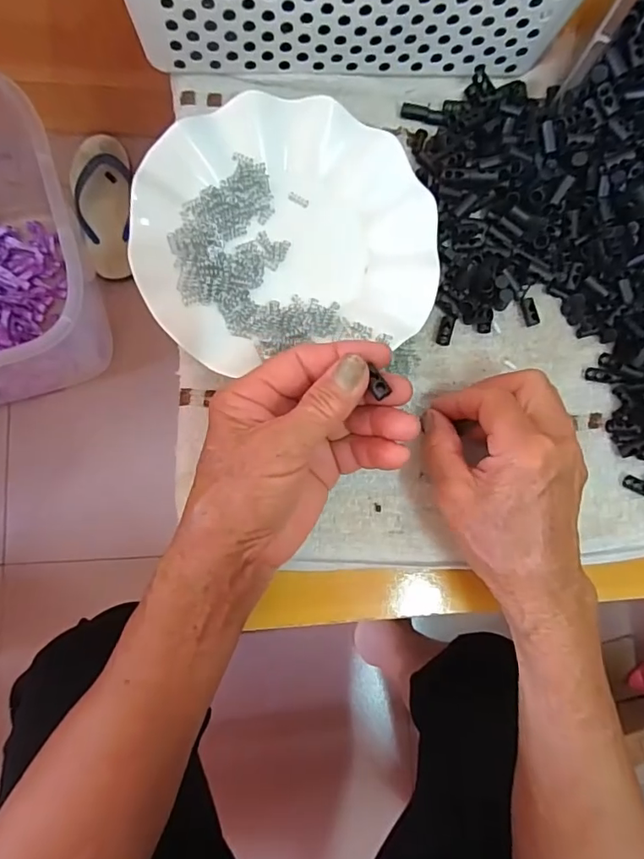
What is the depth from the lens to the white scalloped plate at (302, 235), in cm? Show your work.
Edge pixels: (130, 235), (437, 235)
Physical size parallel to the image plane ≈ 19.3 cm
Apparent size = 437 − 130 = 307 px
Focal length ≈ 510 px
Distance from the camera = focal length × physical size / apparent size = 510 × 19.3 / 307 = 32.1 cm
